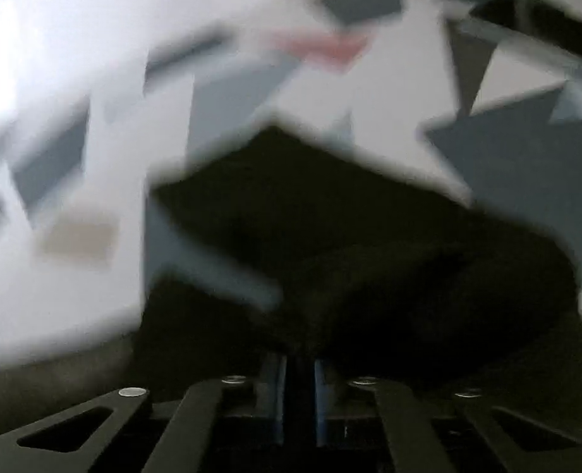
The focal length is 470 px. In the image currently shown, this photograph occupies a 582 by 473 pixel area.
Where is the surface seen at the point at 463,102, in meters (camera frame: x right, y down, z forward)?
(0.106, -0.082, 0.271)

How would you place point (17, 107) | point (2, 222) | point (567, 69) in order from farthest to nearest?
point (17, 107) > point (2, 222) > point (567, 69)

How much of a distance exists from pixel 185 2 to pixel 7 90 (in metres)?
0.204

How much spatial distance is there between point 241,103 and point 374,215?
0.599 ft

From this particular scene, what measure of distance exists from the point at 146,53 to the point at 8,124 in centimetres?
16.9

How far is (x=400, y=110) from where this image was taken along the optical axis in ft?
0.930

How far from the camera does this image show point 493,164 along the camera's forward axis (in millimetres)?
233

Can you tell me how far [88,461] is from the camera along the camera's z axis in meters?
0.061

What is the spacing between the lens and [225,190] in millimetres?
255

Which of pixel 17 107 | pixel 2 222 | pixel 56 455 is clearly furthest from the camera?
pixel 17 107

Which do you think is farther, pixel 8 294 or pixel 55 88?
pixel 55 88

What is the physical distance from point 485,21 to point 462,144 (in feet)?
0.462

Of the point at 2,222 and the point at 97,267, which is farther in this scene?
the point at 2,222

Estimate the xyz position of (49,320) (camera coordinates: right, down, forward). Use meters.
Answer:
(-0.148, 0.051, 0.263)

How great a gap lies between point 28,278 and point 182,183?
13.2 cm

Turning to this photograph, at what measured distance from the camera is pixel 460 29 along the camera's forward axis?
1.074 ft

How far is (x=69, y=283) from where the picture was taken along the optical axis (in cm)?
27.9

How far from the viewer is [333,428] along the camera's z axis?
8.2 cm

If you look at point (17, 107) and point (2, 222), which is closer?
point (2, 222)

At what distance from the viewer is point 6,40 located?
0.381 m

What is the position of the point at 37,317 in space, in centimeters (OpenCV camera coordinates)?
(-16.1, 5.1, 26.9)

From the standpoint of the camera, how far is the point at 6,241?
0.337 meters
